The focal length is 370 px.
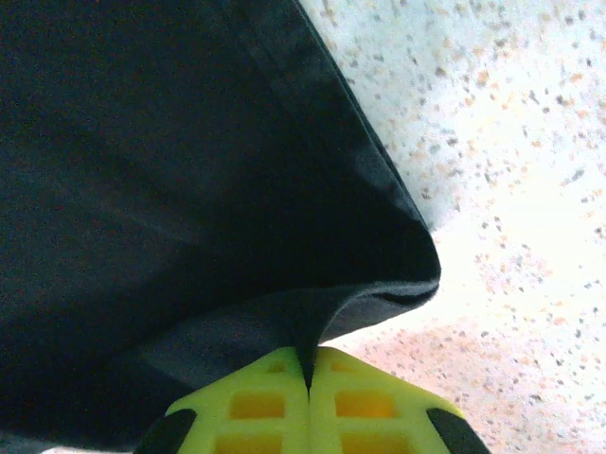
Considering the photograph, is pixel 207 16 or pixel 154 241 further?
pixel 154 241

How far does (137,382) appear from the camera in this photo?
0.196 m

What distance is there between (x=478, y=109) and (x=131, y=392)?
8.39 inches

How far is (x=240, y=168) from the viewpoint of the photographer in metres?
0.150

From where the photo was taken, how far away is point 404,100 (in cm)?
13.1

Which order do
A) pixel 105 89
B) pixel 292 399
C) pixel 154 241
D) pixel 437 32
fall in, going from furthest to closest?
pixel 154 241, pixel 105 89, pixel 437 32, pixel 292 399

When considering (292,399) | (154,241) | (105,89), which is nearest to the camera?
(292,399)

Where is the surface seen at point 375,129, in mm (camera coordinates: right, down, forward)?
(26, -38, 137)

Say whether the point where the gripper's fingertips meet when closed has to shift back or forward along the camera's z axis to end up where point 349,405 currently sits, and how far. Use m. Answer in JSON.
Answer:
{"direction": "back", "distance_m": 0.023}

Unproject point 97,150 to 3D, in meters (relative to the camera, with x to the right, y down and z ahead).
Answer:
(-0.087, -0.034, 0.154)

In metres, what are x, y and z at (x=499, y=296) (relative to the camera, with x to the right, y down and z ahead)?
(0.082, 0.028, 0.155)

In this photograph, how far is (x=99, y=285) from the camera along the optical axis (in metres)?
0.182

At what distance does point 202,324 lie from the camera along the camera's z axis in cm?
16.9

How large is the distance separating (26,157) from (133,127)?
0.052m

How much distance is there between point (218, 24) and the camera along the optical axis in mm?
130

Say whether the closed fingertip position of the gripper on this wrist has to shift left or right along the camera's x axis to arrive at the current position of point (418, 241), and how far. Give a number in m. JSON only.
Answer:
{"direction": "right", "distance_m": 0.043}

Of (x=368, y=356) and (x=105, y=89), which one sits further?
(x=368, y=356)

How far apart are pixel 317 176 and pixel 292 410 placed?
100 mm

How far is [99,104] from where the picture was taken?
147mm

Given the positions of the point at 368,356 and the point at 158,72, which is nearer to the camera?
the point at 158,72

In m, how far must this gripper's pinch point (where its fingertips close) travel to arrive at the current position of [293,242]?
0.073

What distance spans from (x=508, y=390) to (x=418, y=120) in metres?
0.134

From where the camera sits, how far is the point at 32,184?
16.3cm

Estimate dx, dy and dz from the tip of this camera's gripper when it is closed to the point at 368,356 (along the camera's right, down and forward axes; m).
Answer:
(0.031, 0.028, 0.090)

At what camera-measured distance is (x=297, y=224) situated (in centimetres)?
15.6

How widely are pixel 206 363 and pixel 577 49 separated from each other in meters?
0.188

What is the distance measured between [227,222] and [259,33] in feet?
0.246
